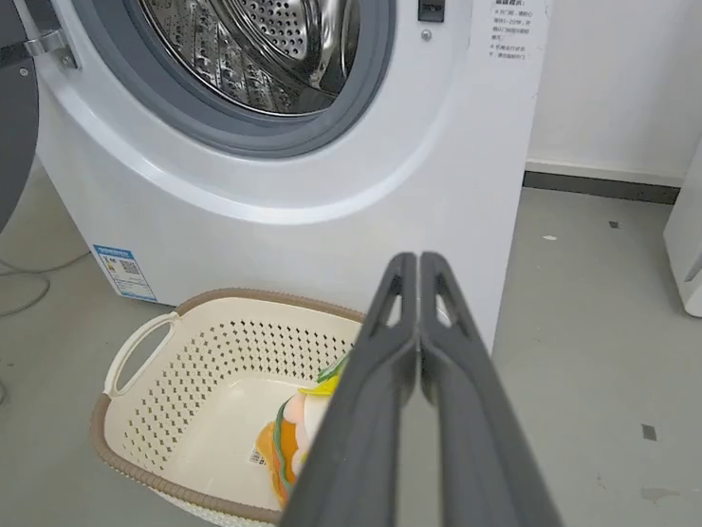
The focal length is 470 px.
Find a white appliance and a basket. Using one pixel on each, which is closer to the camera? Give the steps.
White appliance: pixel (266, 57), depth ≈ 83.5 cm
Basket: pixel (249, 345), depth ≈ 63.8 cm
Comparison: 63.8 < 83.5
Closer: basket
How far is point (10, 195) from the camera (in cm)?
48.3
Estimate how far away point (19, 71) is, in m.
0.461
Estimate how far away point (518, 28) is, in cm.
36.8
